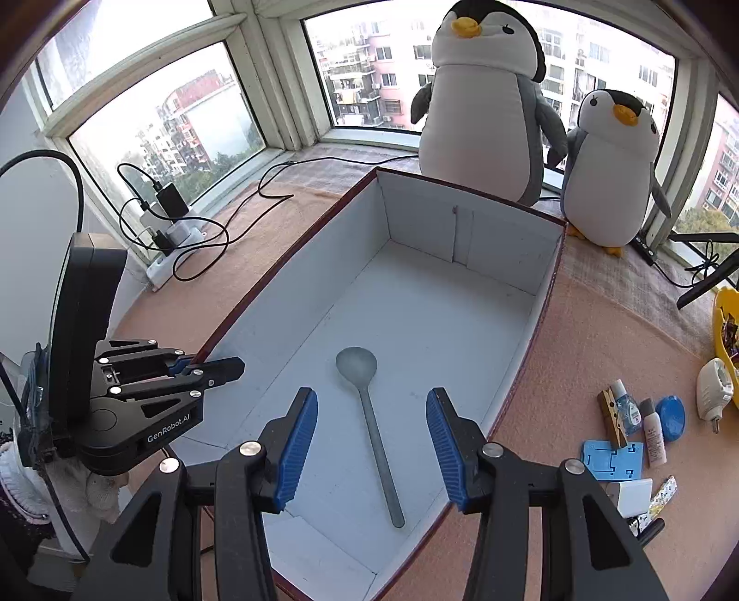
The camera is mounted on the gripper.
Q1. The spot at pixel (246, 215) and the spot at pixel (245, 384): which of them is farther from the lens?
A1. The spot at pixel (246, 215)

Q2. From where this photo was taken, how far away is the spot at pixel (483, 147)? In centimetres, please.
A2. 27.5 cm

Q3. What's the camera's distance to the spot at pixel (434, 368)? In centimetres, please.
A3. 24.8 cm

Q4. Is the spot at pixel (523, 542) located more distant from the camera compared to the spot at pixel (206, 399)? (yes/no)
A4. No

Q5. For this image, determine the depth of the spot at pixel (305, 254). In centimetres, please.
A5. 22.7 cm

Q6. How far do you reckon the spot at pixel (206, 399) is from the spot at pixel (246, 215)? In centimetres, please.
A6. 36.2 cm

